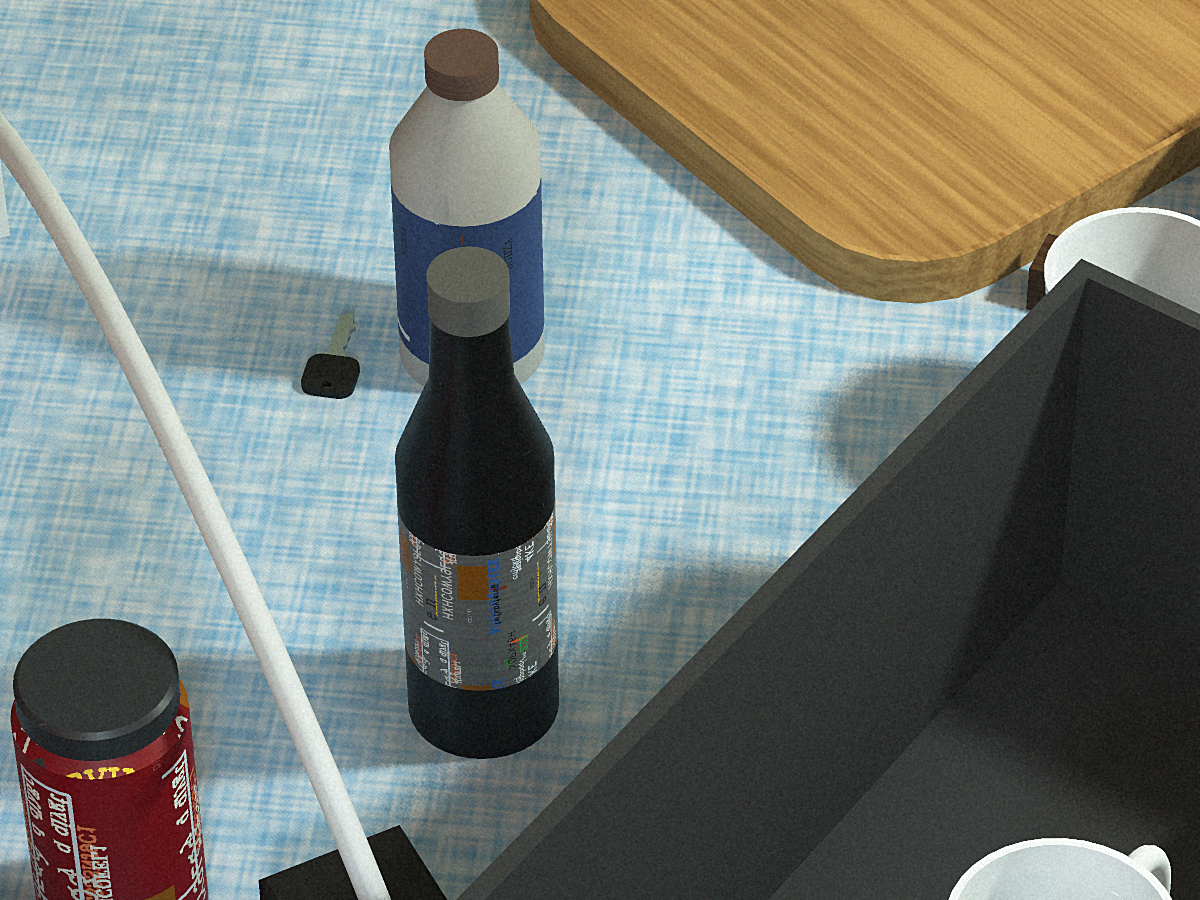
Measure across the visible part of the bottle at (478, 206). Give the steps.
Physical size ~ 6.1 cm
Endpoints: (392, 209), (541, 205)
Size in the image = sqrt((541 - 392)**2 + (209 - 205)**2) = 149 px
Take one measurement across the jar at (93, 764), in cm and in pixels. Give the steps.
Physical size ~ 6.4 cm
Endpoints: (18, 772), (193, 754)
Size in the image = sqrt((193 - 18)**2 + (772 - 754)**2) = 176 px
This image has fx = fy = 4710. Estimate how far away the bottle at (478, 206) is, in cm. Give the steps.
Distance = focal length * physical size / size in the image = 4710 * 6.1 / 149 = 192.8 cm
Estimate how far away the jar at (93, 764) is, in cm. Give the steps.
Distance = focal length * physical size / size in the image = 4710 * 6.4 / 176 = 171.3 cm
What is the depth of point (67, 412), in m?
1.988
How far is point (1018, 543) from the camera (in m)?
1.851
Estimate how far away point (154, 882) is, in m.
1.738
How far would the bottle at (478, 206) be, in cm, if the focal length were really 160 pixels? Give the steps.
Distance = focal length * physical size / size in the image = 160 * 6.1 / 149 = 6.6 cm
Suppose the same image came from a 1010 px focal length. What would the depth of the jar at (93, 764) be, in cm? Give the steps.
Distance = focal length * physical size / size in the image = 1010 * 6.4 / 176 = 36.7 cm
